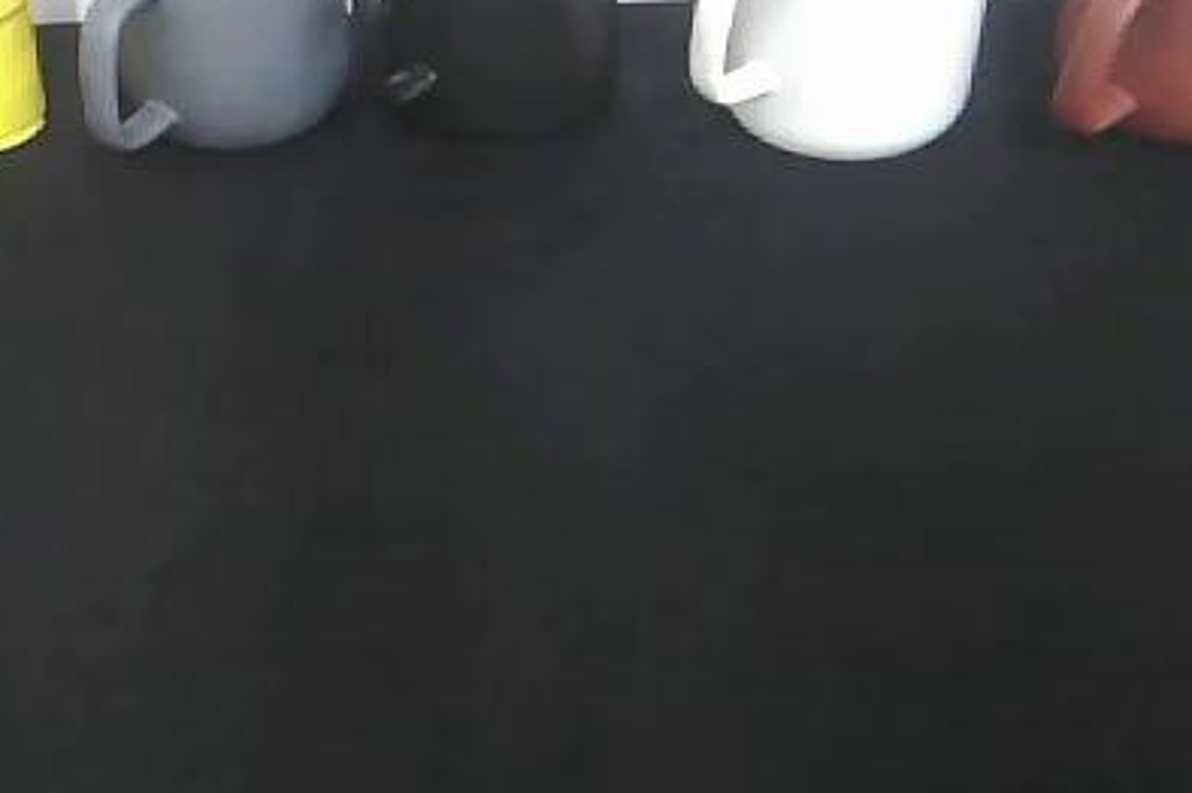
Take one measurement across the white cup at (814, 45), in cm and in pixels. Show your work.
Physical size ≈ 9.4 cm
Opposite edges: (694, 45), (975, 45)
Size in pixels = 975 − 694 = 281 px
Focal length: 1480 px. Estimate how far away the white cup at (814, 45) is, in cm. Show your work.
Depth = focal length × physical size / size in pixels = 1480 × 9.4 / 281 = 49.5 cm
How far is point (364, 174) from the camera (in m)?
0.53
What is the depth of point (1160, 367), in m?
0.43
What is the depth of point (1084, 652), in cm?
35.9
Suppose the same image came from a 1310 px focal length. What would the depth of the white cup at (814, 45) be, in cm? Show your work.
Depth = focal length × physical size / size in pixels = 1310 × 9.4 / 281 = 43.8 cm
